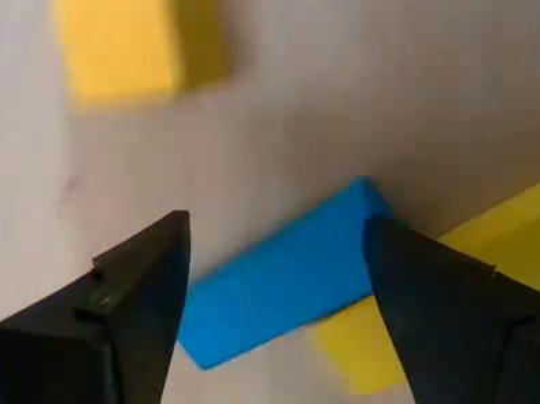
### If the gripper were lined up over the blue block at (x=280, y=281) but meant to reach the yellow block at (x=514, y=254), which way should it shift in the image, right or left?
Right

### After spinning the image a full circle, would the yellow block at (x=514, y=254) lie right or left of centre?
Right

